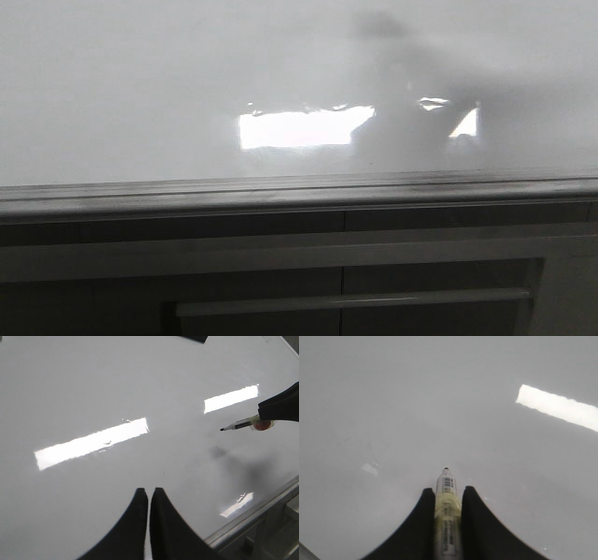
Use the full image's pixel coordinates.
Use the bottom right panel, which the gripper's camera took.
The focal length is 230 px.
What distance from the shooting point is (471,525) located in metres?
0.08

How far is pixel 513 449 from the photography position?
249 mm

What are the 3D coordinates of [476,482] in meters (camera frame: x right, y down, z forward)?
(0.029, 0.042, 0.247)

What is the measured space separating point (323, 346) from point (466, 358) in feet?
0.69

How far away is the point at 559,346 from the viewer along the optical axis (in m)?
0.27

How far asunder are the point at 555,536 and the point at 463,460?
0.383ft

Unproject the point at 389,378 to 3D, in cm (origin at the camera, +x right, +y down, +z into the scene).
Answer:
(-7.7, -8.3, 29.4)

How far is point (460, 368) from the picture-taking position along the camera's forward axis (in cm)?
27.7

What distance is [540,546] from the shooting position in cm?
22.6

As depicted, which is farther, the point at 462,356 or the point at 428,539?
the point at 462,356

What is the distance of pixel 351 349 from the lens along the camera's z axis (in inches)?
12.50

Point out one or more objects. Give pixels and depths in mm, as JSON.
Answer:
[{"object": "marker", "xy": [447, 513], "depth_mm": 107}]

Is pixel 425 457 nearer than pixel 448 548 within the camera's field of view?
No

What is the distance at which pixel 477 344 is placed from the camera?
28.0 cm

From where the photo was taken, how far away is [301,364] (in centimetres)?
33.4

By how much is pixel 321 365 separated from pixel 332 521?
0.696ft

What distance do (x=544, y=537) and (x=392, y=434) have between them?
0.652ft

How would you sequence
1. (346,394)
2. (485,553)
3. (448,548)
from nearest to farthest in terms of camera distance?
(485,553) < (448,548) < (346,394)
